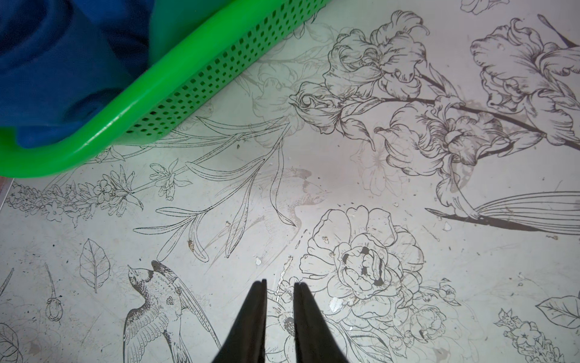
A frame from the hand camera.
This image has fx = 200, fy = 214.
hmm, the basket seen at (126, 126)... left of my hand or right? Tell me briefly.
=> Should be left.
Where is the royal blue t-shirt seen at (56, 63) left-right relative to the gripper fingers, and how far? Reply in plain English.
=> 8.4 cm to the left to line up with the royal blue t-shirt seen at (56, 63).
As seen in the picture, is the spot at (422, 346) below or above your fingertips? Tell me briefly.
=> The spot at (422, 346) appears below the fingertips in the picture.
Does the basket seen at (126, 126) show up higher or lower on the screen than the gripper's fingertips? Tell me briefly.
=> In the image, the basket seen at (126, 126) appears higher than the gripper's fingertips.
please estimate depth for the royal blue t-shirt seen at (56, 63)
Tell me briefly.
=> It's about 7.6 cm away.
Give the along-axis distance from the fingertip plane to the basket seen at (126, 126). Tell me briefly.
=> 5.1 cm along the approach axis.
